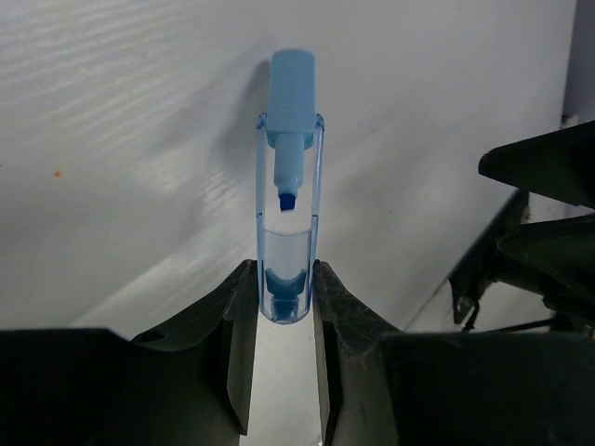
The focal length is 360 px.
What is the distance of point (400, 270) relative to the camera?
0.998 feet

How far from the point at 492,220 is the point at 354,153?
0.282 meters

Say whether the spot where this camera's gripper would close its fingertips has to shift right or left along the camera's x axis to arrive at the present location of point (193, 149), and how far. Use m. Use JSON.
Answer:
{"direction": "left", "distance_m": 0.039}

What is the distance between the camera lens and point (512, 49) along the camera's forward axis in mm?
346

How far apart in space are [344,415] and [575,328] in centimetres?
39.9

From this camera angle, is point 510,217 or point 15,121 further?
point 510,217

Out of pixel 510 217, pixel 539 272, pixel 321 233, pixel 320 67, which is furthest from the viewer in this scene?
pixel 510 217

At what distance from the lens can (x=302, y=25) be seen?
174mm

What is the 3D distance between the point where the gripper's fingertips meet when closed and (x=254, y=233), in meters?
0.043

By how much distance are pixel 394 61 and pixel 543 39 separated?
282 millimetres

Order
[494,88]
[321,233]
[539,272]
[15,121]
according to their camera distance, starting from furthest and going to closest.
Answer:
[539,272] > [494,88] > [321,233] > [15,121]

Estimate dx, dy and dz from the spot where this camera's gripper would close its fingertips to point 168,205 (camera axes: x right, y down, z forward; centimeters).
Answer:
(-4.9, -2.6, 0.2)

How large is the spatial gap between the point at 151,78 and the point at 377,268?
0.204 meters

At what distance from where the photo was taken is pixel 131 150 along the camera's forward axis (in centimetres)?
13.5

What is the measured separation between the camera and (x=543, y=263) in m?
0.138

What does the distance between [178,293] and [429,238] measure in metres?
0.236

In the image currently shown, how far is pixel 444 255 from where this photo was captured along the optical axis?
1.183 ft

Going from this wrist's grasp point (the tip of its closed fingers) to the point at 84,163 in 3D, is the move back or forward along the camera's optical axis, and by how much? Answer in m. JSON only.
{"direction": "back", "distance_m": 0.024}

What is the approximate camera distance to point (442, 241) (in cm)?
34.6

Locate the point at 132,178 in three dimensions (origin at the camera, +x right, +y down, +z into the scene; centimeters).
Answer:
(-6.4, -1.9, 13.8)

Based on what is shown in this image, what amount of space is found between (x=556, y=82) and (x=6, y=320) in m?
0.588

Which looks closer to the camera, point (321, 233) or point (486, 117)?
point (321, 233)

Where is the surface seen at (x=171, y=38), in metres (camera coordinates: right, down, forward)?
(-0.048, -0.071, 0.135)

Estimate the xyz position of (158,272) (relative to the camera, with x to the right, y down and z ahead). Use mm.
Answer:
(-61, 19, 155)

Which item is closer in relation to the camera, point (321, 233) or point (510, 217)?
point (321, 233)

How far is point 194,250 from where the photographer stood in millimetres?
165

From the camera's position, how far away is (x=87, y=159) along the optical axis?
126 millimetres
